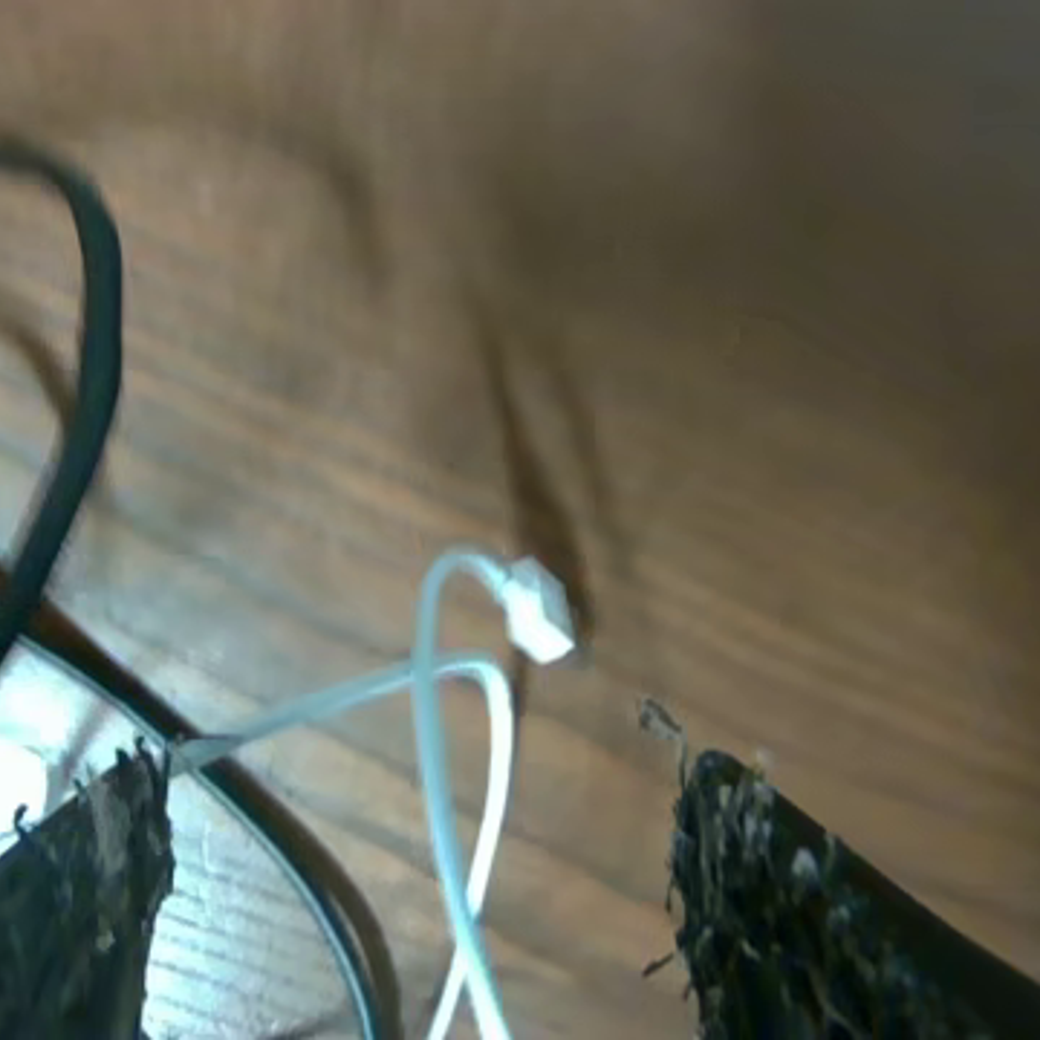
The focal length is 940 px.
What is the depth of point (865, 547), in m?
0.19
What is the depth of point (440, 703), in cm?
18.9
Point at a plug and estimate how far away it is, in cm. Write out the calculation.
Pixel: (535, 602)
Edges: (525, 558), (547, 662)
Apparent span = √((547 − 525)² + (662 − 558)²) = 106 px
True span ≈ 2.2 cm
Distance from the camera = focal length × true span ÷ apparent span = 940 × 2.2 ÷ 106 = 19.5 cm
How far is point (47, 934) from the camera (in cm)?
7.1
